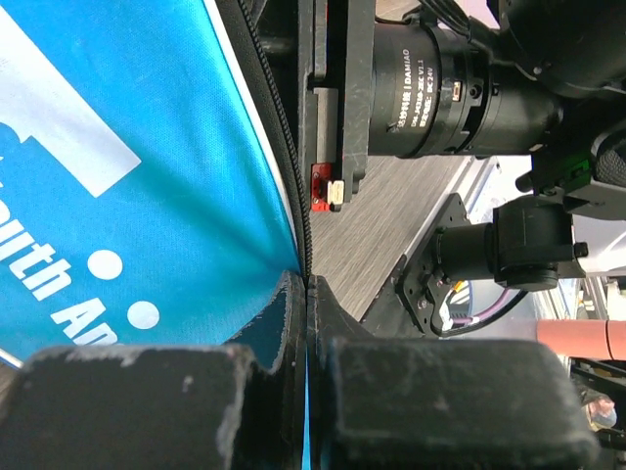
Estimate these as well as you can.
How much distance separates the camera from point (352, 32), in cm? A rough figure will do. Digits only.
13
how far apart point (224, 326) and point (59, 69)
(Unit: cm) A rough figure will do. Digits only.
10
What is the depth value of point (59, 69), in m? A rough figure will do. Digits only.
0.12
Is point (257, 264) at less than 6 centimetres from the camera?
No.
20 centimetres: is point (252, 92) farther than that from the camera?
No.
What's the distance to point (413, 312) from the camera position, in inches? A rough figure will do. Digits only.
16
